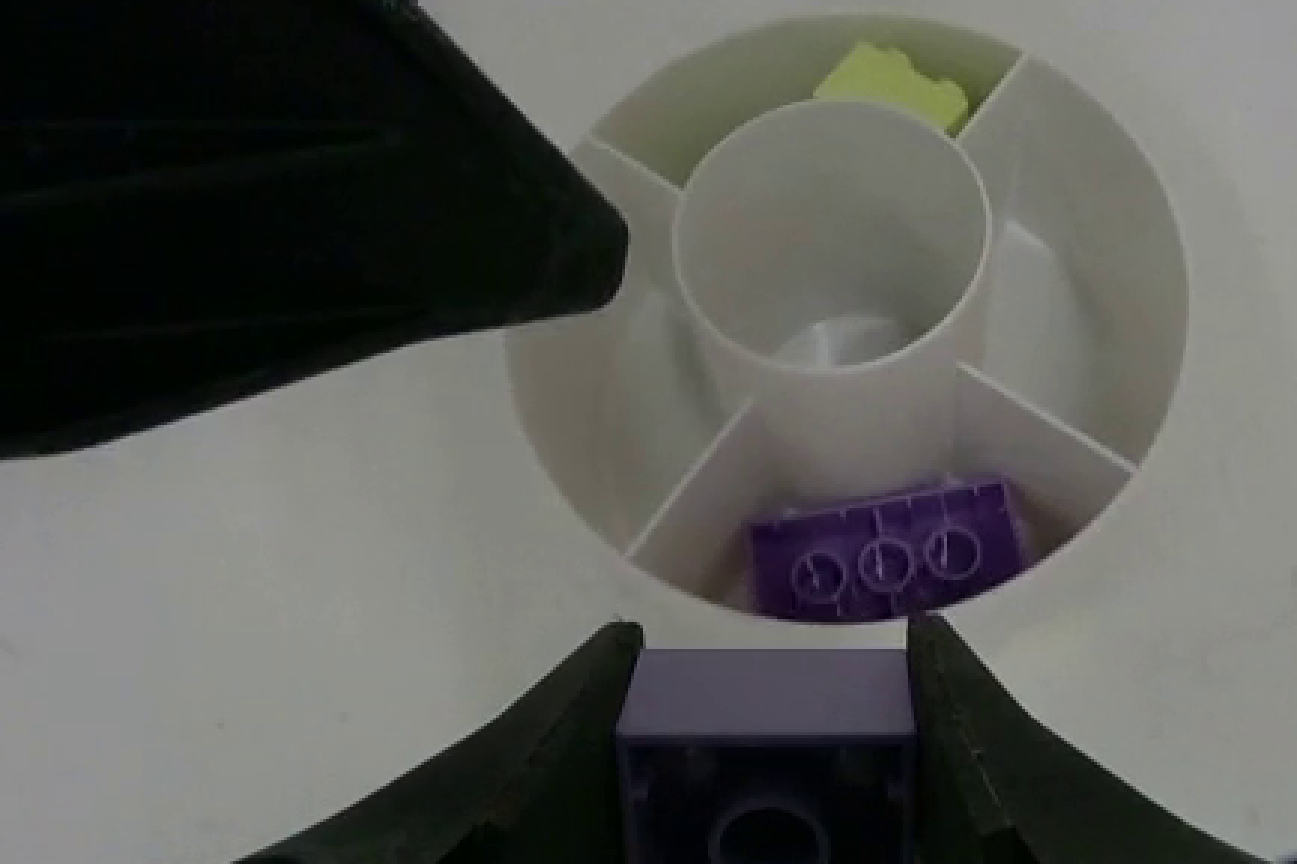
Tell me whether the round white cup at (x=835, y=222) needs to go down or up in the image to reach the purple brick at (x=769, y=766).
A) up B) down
B)

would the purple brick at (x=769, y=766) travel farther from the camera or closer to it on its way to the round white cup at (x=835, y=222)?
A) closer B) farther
B)

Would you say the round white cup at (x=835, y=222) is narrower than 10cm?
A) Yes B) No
A)

